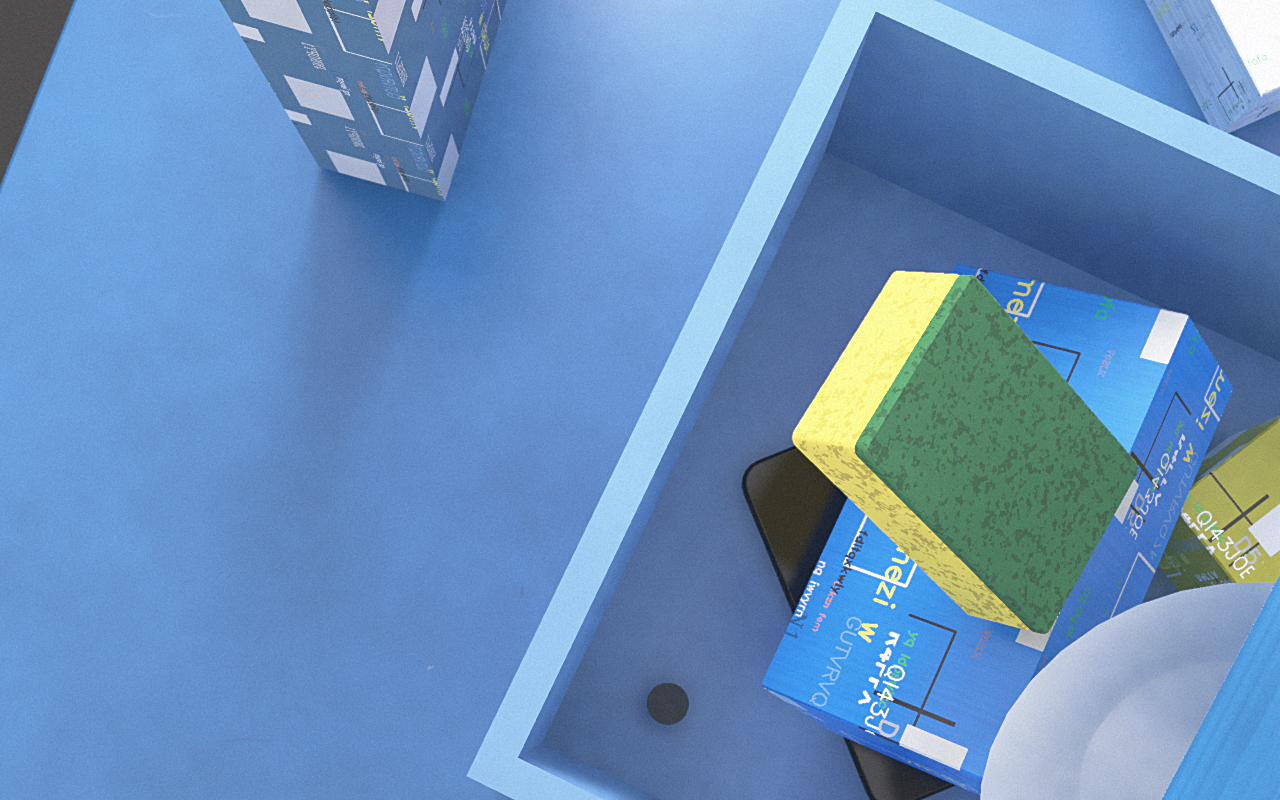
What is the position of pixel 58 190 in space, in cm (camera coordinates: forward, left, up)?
(79.1, 24.9, 9.0)

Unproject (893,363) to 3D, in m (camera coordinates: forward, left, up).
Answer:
(0.576, -0.079, 0.011)

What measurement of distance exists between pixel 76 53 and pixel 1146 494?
48.3cm

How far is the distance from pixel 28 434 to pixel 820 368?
0.33 m

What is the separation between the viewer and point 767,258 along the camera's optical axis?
70.9 cm

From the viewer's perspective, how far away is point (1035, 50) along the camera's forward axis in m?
0.63

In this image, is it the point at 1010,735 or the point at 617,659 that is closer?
the point at 1010,735

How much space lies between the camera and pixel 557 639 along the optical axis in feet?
1.95

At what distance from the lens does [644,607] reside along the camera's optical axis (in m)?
0.76

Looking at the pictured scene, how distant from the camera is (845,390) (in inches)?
22.97

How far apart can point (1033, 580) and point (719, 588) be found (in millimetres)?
185

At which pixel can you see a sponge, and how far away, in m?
(968,449), 0.584 m

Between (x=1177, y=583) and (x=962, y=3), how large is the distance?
26.5 centimetres

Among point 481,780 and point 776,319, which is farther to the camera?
point 776,319

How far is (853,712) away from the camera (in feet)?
2.17

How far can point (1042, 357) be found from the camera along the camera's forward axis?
0.60 m

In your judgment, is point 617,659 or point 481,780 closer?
point 481,780

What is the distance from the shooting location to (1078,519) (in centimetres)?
61.6
